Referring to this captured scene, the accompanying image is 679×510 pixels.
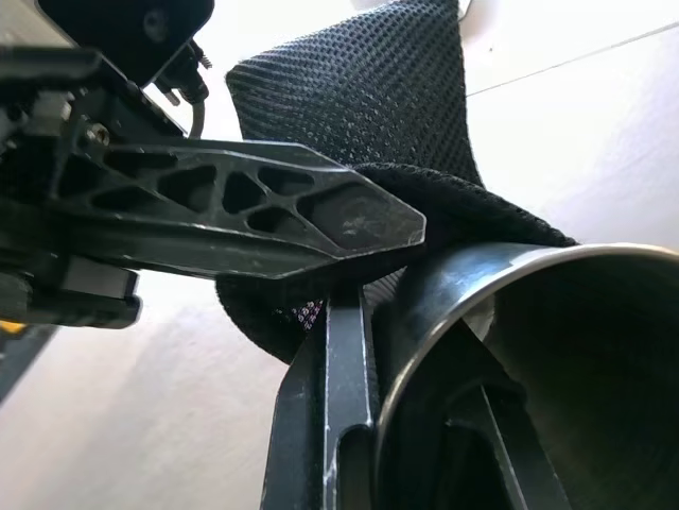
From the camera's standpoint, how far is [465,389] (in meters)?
0.061

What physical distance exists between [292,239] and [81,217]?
0.045m

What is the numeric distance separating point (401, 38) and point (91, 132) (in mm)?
89

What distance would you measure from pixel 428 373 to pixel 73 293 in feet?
0.244

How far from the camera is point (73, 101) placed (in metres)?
0.090

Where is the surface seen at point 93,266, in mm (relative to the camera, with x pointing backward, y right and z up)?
(-93, -53, -2)

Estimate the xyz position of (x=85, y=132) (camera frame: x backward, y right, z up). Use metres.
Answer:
(-0.090, -0.054, 0.026)

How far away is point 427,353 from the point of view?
0.065 meters

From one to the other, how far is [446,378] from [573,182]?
213 millimetres

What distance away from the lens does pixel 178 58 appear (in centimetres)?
13.3

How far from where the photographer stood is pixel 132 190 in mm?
84

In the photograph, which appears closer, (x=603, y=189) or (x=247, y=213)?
(x=247, y=213)

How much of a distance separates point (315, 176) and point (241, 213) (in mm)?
15

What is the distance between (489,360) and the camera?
6.4 centimetres

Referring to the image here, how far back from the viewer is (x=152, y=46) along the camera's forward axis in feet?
0.394

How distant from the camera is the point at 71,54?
0.289 feet

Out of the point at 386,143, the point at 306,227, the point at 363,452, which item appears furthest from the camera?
the point at 386,143

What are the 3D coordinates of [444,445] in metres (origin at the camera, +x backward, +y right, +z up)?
(-0.059, 0.015, -0.027)

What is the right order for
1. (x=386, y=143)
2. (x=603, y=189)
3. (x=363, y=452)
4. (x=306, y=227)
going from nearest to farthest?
1. (x=363, y=452)
2. (x=306, y=227)
3. (x=386, y=143)
4. (x=603, y=189)

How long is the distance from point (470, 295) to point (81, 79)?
0.087 metres

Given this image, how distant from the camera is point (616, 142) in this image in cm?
22.8

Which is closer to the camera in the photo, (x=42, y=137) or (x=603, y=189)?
(x=42, y=137)

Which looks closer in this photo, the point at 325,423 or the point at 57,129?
the point at 325,423
